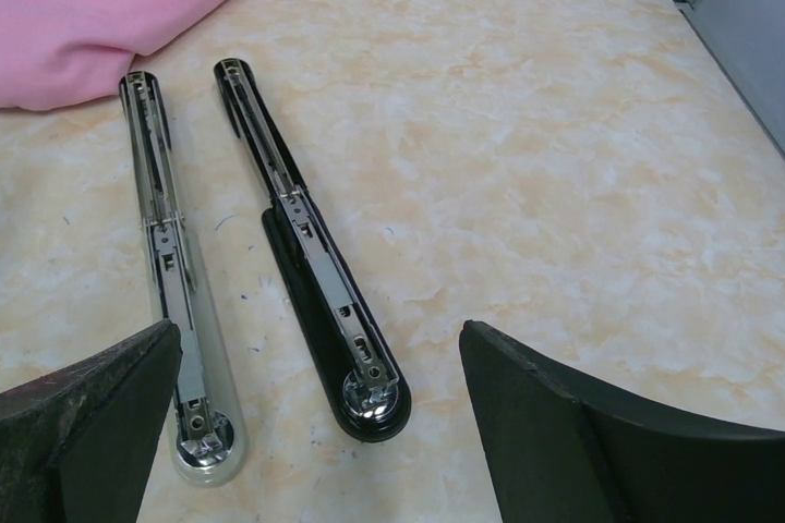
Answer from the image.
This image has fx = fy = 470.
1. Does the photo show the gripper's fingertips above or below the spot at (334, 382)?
above
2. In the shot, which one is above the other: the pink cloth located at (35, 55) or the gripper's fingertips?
the pink cloth located at (35, 55)
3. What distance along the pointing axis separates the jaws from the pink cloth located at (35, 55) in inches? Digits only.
9.8
